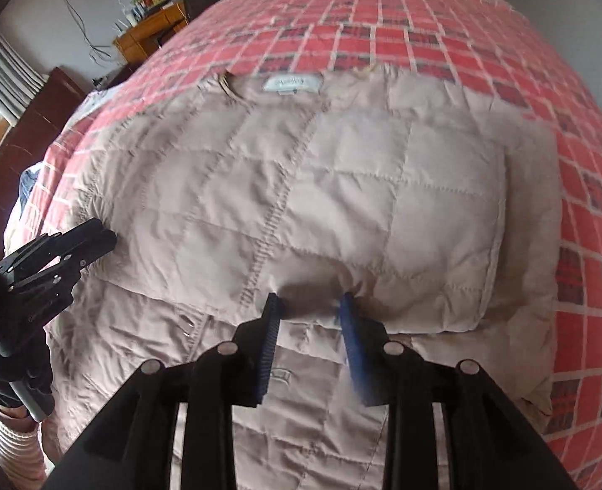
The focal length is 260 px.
The camera sees pixel (270, 351) at a depth of 9.0 centimetres.
Seen from the camera, pixel (431, 159) lies at a depth of 13.4 centimetres.
The range from the camera to pixel (188, 96) is 24.6 centimetres.
The front-to-back separation from pixel (450, 311) back to pixel (159, 206) is 6.0 centimetres.
From the viewpoint of this photo, pixel (385, 306) is 12.1 centimetres away.
